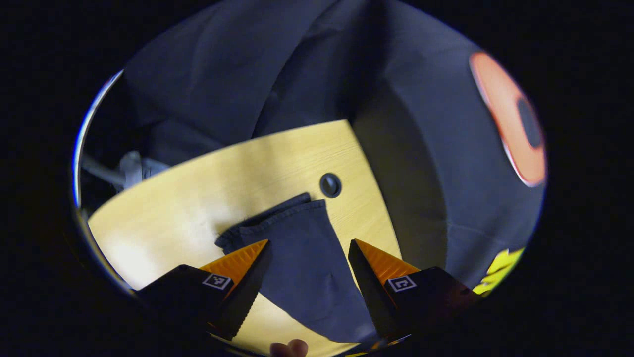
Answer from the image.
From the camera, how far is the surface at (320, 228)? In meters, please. 0.38 m
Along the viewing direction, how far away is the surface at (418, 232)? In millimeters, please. 416 mm
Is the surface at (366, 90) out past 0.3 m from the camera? yes
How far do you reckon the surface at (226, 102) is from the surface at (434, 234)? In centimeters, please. 86 cm
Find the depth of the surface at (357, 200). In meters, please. 0.46 m
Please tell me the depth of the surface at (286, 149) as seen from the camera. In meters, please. 0.38 m
